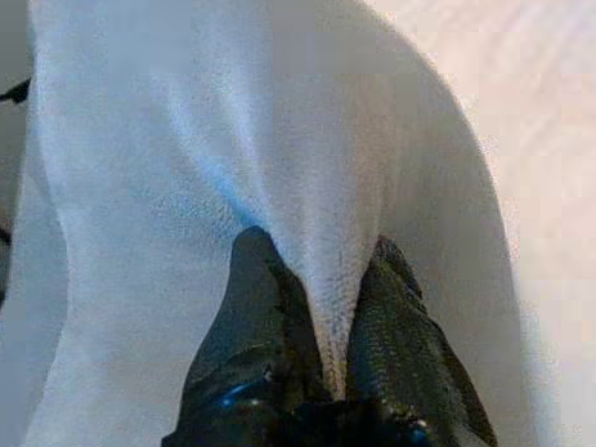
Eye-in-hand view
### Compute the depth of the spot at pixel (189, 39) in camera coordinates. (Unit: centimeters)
11.7 centimeters

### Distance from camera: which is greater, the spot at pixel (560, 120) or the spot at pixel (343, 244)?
the spot at pixel (560, 120)

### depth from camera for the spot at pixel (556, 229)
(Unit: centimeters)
31.5 centimeters

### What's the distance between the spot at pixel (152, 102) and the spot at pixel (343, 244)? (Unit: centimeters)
6.6 centimeters

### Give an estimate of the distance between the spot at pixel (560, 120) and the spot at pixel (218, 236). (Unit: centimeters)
32.9 centimeters

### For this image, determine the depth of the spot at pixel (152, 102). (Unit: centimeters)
11.8 centimeters

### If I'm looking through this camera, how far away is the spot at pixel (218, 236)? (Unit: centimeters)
10.9 centimeters

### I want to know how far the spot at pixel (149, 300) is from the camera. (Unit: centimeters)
11.9 centimeters

